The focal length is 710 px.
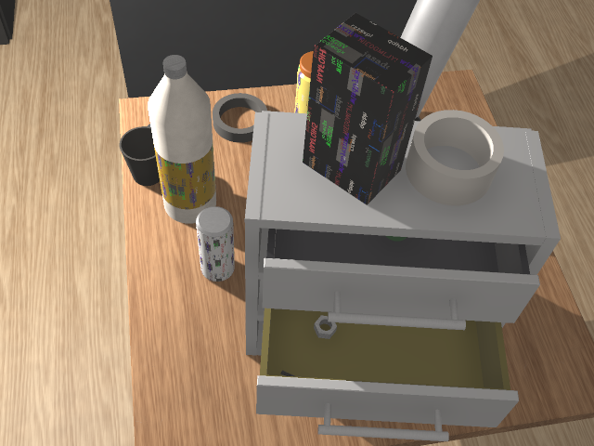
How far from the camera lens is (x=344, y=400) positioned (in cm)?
81.5

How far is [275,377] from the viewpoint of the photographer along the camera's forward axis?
79.3 centimetres

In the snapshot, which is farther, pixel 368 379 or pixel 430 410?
pixel 368 379

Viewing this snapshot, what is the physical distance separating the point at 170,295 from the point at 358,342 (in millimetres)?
327

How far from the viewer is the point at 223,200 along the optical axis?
3.939 ft

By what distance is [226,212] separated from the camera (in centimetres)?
102.3

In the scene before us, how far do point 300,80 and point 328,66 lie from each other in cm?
56.8

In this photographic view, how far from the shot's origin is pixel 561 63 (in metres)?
2.70

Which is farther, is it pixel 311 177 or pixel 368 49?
pixel 311 177

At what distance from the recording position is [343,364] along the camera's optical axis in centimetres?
90.3

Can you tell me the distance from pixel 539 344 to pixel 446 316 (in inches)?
13.16

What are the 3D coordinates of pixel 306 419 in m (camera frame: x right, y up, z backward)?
(0.014, -0.275, -0.992)

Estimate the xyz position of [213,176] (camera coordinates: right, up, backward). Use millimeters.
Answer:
(-133, 74, -1119)

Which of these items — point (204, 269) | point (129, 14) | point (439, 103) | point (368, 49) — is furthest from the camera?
point (129, 14)

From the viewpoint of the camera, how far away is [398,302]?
0.80 meters

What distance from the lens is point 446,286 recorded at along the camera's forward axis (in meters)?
0.76

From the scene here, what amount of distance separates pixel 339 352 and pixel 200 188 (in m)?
0.36
